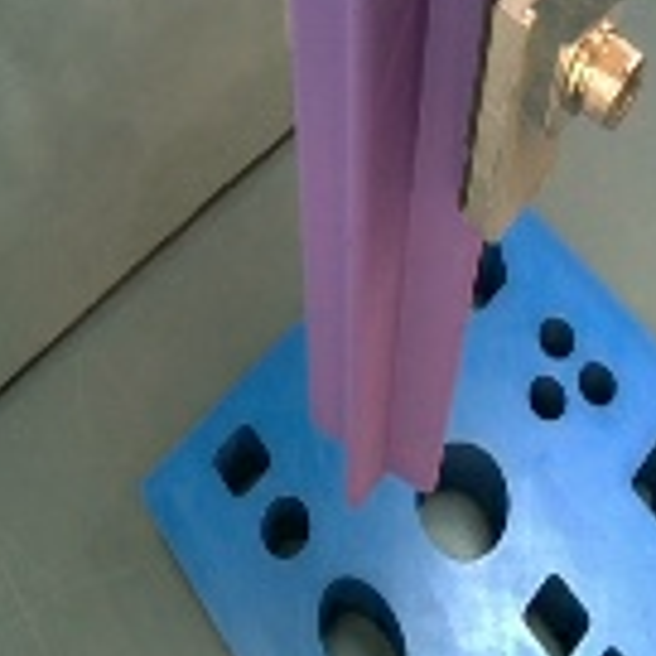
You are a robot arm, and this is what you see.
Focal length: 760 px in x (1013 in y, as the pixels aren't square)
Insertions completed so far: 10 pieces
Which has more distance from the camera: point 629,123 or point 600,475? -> Point 629,123
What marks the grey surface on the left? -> A thin dark line runs diagonally across it.
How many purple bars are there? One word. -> One
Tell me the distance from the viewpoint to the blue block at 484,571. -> 345 millimeters
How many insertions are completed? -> 10 pieces
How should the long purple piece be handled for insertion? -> Grip it firmly, keep it upright, and line its profile up with a matching hole before lowering it gently.
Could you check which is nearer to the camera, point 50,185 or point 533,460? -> Point 533,460
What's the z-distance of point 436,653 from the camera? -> 333 millimeters
